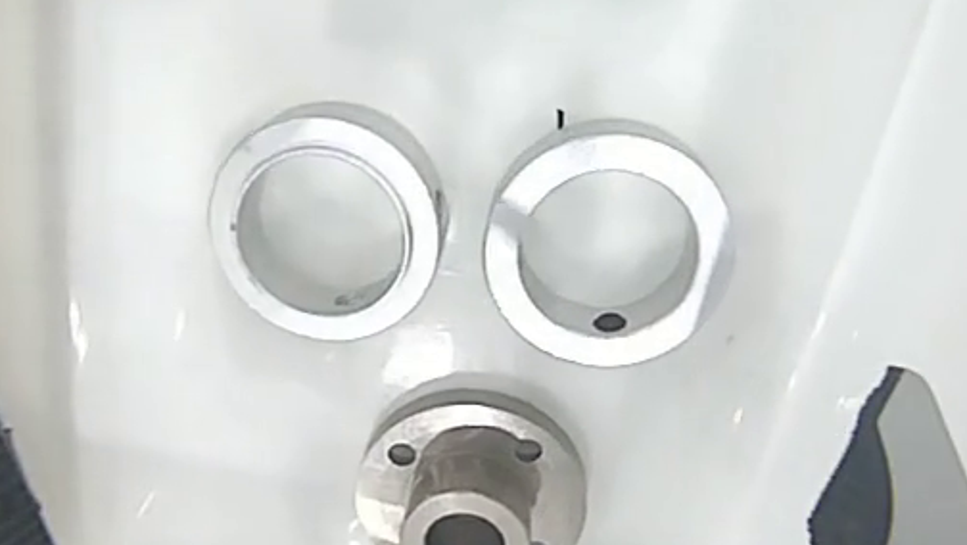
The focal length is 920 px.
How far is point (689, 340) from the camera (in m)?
0.207
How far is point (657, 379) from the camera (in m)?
0.212
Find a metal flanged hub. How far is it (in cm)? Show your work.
Location: (467, 497)
Edges: (357, 492), (584, 492)
Span in the image = 584 − 357 = 227 px
Actual span ≈ 5.4 cm
Distance from the camera = focal length × actual span ÷ span in the image = 920 × 5.4 ÷ 227 = 21.9 cm
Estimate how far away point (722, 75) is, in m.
0.182
